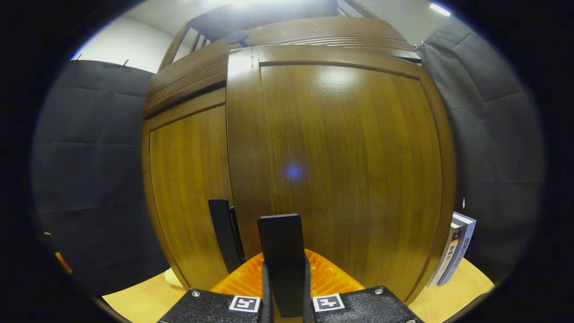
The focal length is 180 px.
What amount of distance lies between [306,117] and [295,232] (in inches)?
4.66

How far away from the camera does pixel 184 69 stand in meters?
0.262

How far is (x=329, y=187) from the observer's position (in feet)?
0.523

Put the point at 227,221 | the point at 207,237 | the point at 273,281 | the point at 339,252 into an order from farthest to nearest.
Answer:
the point at 207,237 > the point at 227,221 > the point at 339,252 > the point at 273,281

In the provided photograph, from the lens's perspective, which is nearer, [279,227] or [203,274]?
[279,227]

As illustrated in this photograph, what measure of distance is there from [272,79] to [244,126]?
0.067 metres

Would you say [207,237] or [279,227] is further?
[207,237]

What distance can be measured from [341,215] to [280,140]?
0.335ft

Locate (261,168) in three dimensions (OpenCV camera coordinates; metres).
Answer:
(-0.024, 0.008, 0.160)

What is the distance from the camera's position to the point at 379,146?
0.541 ft

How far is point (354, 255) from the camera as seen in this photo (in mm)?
154

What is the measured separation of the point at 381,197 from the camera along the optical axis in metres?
0.161

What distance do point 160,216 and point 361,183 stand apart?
1.202 feet

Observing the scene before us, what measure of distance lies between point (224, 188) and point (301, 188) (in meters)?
0.128

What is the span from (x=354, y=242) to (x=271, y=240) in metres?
0.101

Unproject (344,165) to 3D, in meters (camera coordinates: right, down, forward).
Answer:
(0.056, 0.004, 0.161)

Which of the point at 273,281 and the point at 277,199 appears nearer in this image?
the point at 273,281

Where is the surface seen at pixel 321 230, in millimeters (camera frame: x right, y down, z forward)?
(35, 77, 157)

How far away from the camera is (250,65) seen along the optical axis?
0.170 meters

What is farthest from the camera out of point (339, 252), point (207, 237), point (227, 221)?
point (207, 237)

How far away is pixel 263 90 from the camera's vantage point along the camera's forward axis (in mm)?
167

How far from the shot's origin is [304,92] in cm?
16.6

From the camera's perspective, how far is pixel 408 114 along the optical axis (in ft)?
0.559
